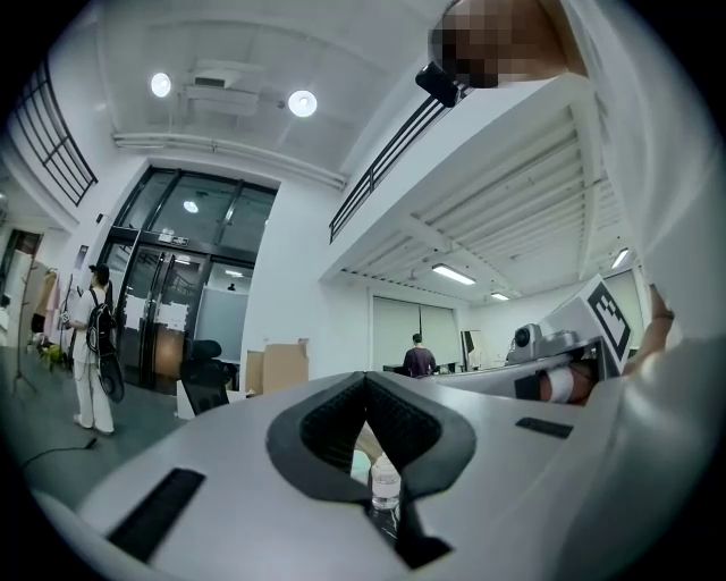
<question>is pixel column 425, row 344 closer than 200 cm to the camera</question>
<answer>no</answer>
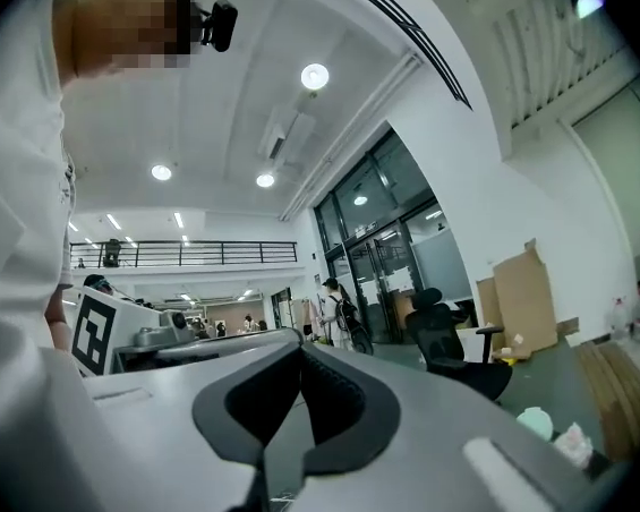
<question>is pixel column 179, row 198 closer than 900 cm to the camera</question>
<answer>yes</answer>
